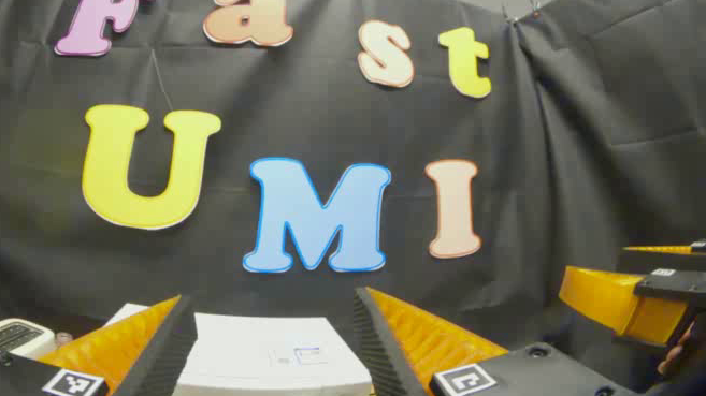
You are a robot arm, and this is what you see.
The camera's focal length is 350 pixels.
I'd like to know the distance between the closed microwave oven near (268, 393) and the point at (53, 119).
Answer:
About 83.3cm.
I'd like to know the distance between the point at (278, 146) and the point at (505, 20).
Answer:
About 113.1cm.
I'd like to know the distance between the point at (65, 258) and the point at (514, 103).
Answer:
About 140.7cm.
I'd like to know the distance between the point at (163, 27) and the point at (299, 199).
Answer:
About 66.3cm.
Next: depth of the point at (505, 20) minus depth of the point at (65, 258).
Answer:
About 58.3cm.
camera distance: the point at (163, 27) less than the closed microwave oven near (268, 393)?
Answer:
Nope.
Find the depth of the point at (53, 119).
Answer:
About 58.3cm.
